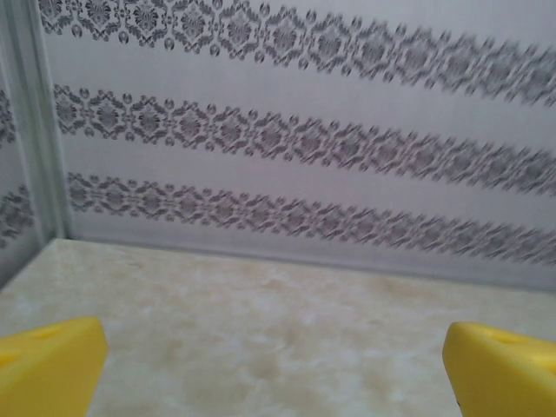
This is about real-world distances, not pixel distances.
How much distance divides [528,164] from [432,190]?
14.7 centimetres

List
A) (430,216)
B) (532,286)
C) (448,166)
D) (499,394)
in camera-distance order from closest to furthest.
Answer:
1. (499,394)
2. (448,166)
3. (430,216)
4. (532,286)

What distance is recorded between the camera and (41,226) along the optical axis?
528mm

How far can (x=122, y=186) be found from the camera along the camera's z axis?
529 millimetres

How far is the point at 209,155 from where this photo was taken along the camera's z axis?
50.4 centimetres

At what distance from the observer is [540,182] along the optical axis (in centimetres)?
53.1

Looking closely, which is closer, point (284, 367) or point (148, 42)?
point (284, 367)

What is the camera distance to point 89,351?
0.284ft

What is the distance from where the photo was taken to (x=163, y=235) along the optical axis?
0.575m

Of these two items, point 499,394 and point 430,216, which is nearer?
point 499,394

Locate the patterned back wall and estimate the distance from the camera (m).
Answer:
(294, 139), 0.490 m

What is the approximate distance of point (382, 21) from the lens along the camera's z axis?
1.341 ft

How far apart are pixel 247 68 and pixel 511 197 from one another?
46.0cm

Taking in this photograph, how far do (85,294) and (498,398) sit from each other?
48.8 cm

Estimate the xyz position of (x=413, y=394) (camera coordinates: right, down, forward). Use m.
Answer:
(0.161, 0.209, 0.385)

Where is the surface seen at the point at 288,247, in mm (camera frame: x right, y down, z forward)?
(28, 61, 587)

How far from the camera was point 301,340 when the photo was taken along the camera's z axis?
43.2cm

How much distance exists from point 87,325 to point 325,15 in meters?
0.428
